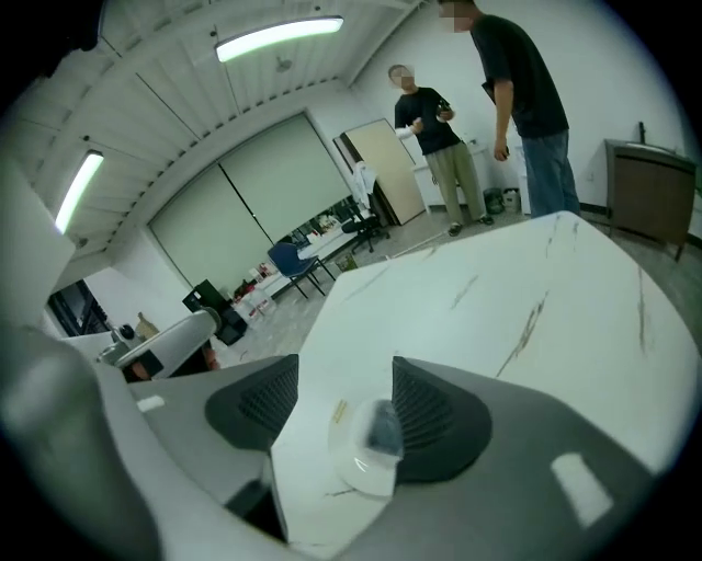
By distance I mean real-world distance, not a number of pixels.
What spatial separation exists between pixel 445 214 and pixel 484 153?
1.02 meters

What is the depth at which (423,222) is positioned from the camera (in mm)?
2406

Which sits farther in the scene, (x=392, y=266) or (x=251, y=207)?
(x=251, y=207)

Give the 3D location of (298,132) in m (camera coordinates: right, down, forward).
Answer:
(-0.918, -2.683, 2.412)

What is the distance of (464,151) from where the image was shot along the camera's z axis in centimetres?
120.4

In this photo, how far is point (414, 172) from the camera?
222.7 cm

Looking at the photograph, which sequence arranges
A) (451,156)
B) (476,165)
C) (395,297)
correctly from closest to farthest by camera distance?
1. (395,297)
2. (451,156)
3. (476,165)

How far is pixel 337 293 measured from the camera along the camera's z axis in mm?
500

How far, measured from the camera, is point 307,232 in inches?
123.06

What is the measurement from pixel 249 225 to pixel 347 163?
2.07 metres

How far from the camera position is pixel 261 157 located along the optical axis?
2.37m

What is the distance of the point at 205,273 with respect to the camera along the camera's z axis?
8.540 feet

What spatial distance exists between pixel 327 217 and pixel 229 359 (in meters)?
3.02

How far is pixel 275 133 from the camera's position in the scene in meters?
2.29

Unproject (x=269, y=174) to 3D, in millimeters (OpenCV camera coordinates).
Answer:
(-1416, -1835, 2523)

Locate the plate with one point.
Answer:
(353, 470)

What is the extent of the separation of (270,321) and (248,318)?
0.44 meters
